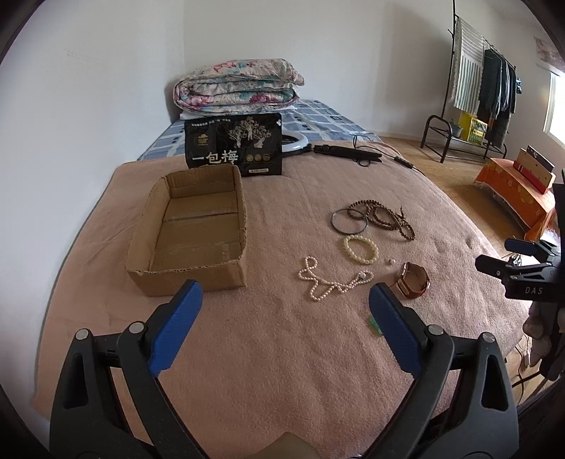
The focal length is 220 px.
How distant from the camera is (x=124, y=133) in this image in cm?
57.4

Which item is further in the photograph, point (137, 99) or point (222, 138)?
point (137, 99)

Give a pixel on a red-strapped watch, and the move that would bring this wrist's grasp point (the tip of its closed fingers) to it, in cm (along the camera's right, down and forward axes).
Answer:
(414, 280), offset (20.9, 5.8, 16.3)

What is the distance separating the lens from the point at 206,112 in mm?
1058

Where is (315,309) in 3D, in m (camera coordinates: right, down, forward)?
(0.042, 0.112, 0.265)

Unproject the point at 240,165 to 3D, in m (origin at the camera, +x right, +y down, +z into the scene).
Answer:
(-0.102, -0.136, 0.499)

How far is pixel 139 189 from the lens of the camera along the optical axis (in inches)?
18.78

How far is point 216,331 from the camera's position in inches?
9.37

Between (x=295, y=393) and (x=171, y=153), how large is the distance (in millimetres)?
784

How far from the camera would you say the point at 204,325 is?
24.2 cm

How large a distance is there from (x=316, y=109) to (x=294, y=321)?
133.8 cm

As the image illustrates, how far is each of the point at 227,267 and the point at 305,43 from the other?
1759 mm

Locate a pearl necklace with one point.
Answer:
[336,285]

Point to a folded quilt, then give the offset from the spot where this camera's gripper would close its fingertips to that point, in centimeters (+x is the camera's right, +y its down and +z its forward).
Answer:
(236, 85), offset (-25.7, -79.5, 88.6)

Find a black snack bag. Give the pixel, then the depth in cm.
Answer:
[233,145], 48.1 cm

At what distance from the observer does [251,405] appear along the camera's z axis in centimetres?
17.0

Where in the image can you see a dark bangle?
(347, 220)

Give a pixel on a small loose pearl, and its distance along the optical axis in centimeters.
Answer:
(390,261), 32.3 centimeters

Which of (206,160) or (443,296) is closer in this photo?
(443,296)

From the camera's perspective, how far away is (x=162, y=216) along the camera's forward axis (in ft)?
1.261

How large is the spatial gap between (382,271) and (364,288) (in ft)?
0.159

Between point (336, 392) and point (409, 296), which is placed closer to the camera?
point (336, 392)

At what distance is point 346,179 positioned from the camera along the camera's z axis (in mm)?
517
